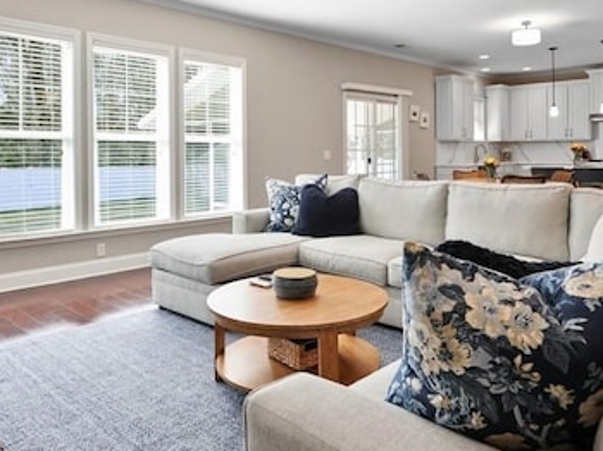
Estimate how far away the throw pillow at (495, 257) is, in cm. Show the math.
Endpoints: (443, 242), (569, 266)
True size ≈ 29.1 cm
Size in the image = √((569 - 443)² + (266 - 242)²) = 128 px
Focal length ≈ 520 px
Distance = focal length × true size / size in the image = 520 × 29.1 / 128 = 118.2 cm
